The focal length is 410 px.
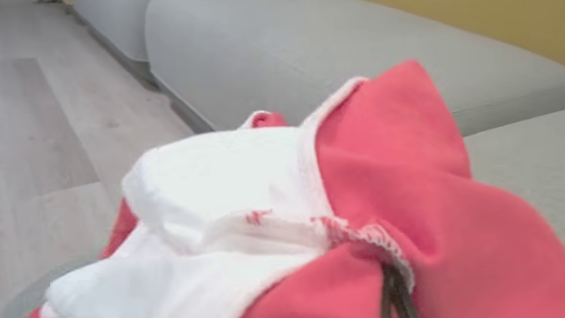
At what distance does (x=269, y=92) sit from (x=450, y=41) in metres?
0.365

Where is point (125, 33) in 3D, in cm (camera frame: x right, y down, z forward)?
(-51.6, -41.5, 161.1)

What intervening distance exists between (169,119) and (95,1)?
0.825 meters

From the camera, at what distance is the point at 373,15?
38.52 inches

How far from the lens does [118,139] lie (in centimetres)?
132.3

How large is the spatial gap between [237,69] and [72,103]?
919 mm

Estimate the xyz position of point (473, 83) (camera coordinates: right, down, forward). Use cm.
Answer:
(29.4, -11.8, 62.5)

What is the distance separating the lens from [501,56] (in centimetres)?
74.5

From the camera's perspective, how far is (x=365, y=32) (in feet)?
2.774

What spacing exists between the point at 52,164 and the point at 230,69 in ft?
1.906

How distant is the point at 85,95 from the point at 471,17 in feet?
4.331

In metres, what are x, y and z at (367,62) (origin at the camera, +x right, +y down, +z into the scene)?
(0.138, -0.156, 0.690)

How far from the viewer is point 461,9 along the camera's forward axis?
3.633 ft

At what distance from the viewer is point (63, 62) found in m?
2.035

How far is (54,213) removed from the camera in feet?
3.288

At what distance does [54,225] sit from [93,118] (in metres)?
0.580

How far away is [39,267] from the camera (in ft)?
2.748

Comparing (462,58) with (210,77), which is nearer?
(462,58)

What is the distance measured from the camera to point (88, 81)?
1.807 metres
